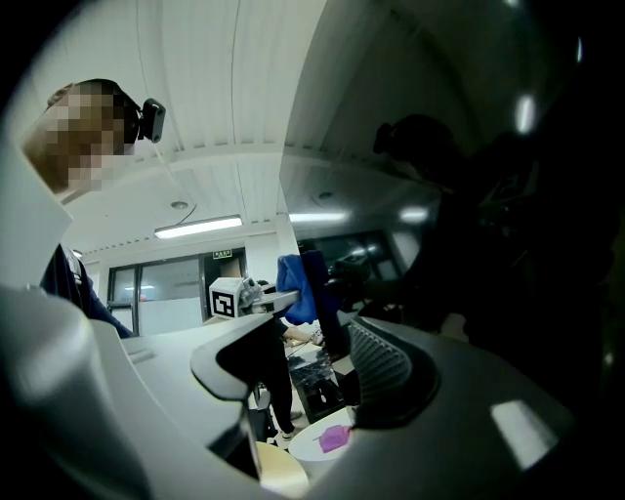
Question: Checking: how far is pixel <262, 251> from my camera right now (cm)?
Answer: Roughly 260.3 centimetres from the viewpoint.

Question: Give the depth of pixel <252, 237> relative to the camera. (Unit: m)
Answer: Somewhere near 2.641 metres.

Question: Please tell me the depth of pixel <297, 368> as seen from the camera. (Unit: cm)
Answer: Depth: 90.5 centimetres.

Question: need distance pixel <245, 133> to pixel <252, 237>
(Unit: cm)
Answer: Best guess: 180.9 centimetres.

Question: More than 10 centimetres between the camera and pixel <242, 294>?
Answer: yes

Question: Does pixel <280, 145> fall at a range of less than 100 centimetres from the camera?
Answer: no

